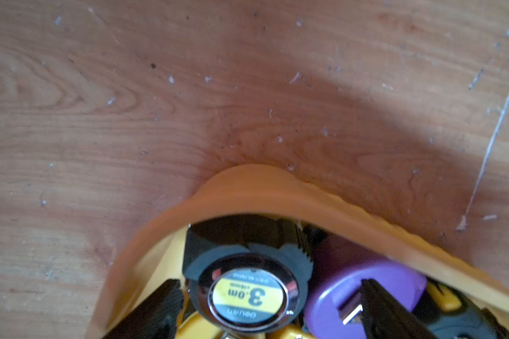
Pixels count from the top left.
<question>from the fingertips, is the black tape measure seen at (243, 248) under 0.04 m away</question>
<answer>yes</answer>
